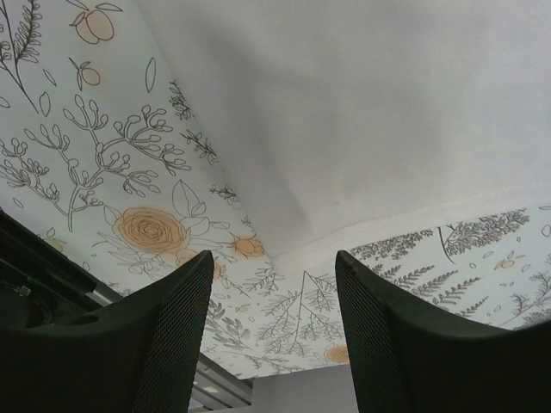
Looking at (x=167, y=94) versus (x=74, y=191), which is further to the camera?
(x=74, y=191)

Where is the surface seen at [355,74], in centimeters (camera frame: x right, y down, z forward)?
(3.0, -5.1, 12.6)

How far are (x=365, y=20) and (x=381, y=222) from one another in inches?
4.09

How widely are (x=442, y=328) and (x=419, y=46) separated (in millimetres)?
99

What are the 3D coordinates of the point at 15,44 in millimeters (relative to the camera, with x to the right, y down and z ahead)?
(-92, -59, 119)

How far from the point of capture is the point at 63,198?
0.564 feet

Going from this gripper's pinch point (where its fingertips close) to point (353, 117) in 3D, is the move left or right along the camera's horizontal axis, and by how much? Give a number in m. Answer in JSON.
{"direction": "right", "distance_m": 0.033}

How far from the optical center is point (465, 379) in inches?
1.99

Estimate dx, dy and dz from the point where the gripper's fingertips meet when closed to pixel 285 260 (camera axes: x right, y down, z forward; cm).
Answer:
(0.7, 1.1, 5.8)

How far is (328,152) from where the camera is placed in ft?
0.498

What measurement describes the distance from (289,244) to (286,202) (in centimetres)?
3.3

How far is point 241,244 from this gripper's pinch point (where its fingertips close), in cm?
5.2

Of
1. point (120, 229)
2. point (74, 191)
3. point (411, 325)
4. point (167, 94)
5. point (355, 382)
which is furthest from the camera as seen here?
point (120, 229)

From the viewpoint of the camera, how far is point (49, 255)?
0.670ft

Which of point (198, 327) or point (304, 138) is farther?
point (304, 138)

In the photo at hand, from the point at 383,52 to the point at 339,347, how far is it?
0.253m

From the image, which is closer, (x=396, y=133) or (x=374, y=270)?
(x=396, y=133)

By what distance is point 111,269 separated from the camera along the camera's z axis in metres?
0.217

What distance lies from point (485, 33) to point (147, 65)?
0.120 meters

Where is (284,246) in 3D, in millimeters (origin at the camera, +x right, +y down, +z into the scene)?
(5, 21, 198)

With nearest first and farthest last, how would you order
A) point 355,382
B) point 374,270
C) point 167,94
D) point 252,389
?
point 355,382
point 167,94
point 374,270
point 252,389

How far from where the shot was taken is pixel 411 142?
148mm

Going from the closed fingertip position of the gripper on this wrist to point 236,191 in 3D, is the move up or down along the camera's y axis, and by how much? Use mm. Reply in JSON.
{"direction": "up", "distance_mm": 29}

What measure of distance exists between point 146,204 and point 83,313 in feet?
0.403

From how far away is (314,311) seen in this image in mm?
253

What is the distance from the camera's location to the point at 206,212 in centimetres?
17.9

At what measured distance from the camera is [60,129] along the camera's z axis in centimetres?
14.3
